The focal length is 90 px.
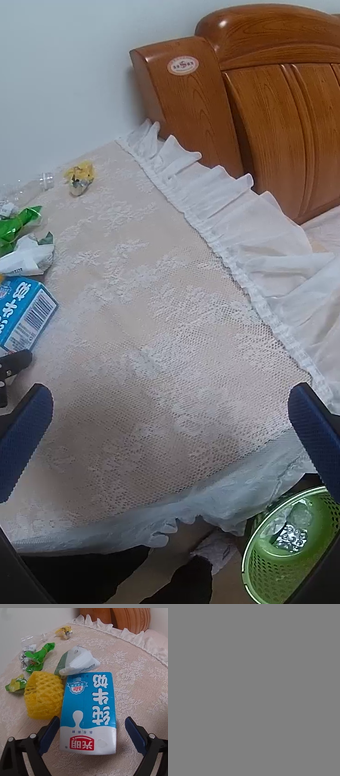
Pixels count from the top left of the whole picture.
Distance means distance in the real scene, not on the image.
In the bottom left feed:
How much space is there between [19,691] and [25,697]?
4.9 cm

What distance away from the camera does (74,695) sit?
0.353ft

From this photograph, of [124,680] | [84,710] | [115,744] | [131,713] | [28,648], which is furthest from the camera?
[28,648]

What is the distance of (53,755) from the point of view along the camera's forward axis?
0.11 meters

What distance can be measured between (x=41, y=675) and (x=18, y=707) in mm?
119

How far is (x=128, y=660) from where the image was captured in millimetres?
178

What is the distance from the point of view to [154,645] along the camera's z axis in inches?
7.59

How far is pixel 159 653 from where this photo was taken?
17.4 cm

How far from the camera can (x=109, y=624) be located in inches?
10.78

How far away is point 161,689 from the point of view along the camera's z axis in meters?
0.13

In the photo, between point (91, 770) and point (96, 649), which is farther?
point (96, 649)

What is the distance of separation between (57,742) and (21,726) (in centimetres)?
8.9

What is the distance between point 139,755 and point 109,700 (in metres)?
0.10

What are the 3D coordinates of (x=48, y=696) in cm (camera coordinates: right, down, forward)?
(-4.5, 0.5, 10.6)

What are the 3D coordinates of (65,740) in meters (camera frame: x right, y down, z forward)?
(-0.021, 0.052, 0.084)

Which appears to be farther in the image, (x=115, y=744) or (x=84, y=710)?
(x=84, y=710)

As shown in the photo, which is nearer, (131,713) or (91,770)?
(91,770)

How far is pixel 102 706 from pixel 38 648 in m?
0.30

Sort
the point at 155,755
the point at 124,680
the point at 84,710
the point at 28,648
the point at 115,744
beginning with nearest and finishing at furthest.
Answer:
the point at 155,755
the point at 115,744
the point at 84,710
the point at 124,680
the point at 28,648

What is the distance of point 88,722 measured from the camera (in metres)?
0.09

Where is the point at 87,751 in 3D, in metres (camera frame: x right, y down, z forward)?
(0.003, 0.061, 0.077)

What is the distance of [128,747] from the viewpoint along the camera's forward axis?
0.10 m

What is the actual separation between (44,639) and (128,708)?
1.110ft
